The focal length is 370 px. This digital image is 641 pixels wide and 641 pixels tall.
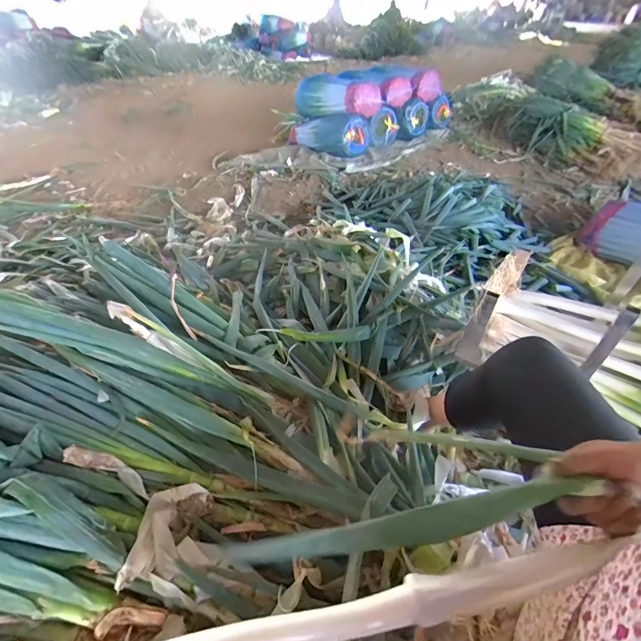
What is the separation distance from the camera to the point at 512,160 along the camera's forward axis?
2.386m

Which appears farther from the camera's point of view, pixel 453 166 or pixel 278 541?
pixel 453 166

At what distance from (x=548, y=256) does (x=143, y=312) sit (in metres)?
1.496

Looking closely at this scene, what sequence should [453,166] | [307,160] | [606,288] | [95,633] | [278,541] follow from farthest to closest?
1. [307,160]
2. [453,166]
3. [606,288]
4. [95,633]
5. [278,541]

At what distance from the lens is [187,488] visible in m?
0.666

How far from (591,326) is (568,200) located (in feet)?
4.623

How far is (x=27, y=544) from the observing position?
21.40 inches

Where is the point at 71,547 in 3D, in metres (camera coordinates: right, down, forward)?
(-0.376, 0.344, 0.555)

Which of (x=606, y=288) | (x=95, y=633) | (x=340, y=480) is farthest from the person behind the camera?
(x=606, y=288)

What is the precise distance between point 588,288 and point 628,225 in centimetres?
32.6

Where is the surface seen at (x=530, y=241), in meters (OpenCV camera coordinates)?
(0.921, -0.348, 1.610)

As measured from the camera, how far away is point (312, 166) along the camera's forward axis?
8.288 feet

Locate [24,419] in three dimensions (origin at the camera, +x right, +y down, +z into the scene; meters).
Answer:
(-0.554, 0.186, 0.688)

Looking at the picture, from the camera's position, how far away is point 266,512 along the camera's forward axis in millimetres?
690

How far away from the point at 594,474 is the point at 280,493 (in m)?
0.517

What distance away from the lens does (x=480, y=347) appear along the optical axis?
0.890 meters

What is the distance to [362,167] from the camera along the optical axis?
247.3 centimetres

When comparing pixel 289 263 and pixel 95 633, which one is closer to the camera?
pixel 95 633

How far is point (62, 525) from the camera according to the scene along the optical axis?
56.0cm

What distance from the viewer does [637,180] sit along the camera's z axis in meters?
1.948

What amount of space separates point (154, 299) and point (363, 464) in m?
0.650

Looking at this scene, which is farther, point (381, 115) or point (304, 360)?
point (381, 115)

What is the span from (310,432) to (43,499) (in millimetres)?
504
